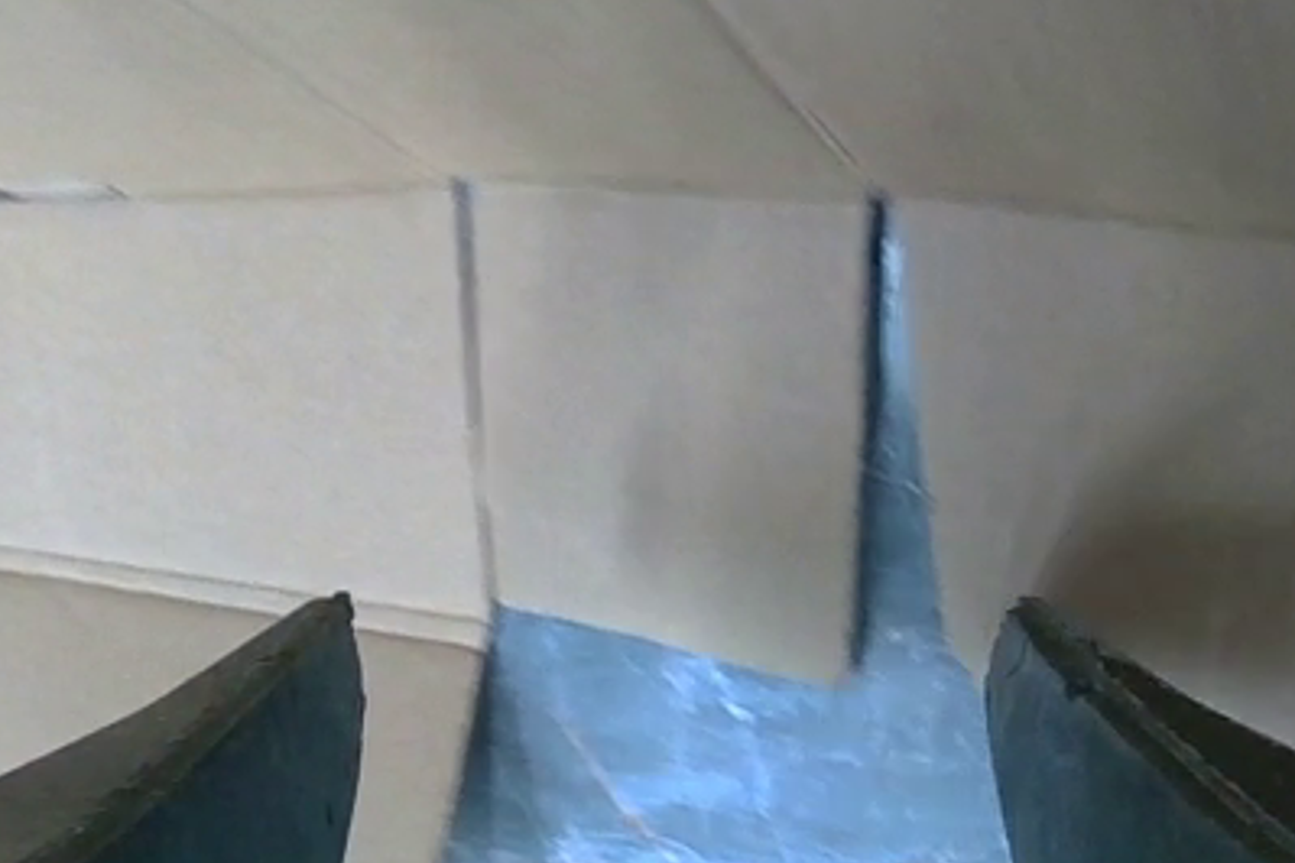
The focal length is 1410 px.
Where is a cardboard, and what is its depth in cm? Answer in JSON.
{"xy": [670, 309], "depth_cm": 17.1}
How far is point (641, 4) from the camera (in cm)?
11.8
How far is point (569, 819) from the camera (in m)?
0.198
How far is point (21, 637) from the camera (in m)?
0.251
